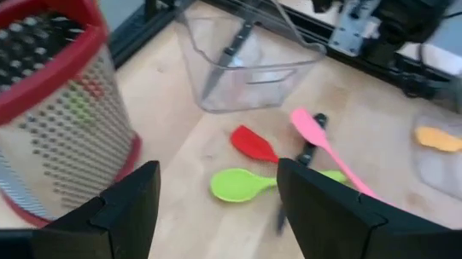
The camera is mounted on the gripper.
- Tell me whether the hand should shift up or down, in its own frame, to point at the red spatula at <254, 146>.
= down
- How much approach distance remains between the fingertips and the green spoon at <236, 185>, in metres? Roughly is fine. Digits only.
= 0.20
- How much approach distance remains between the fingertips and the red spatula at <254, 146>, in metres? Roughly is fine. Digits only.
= 0.26
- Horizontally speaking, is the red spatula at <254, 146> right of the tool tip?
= yes
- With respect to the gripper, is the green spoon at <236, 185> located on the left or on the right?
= right
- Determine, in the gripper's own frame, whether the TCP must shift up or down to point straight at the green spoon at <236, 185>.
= down
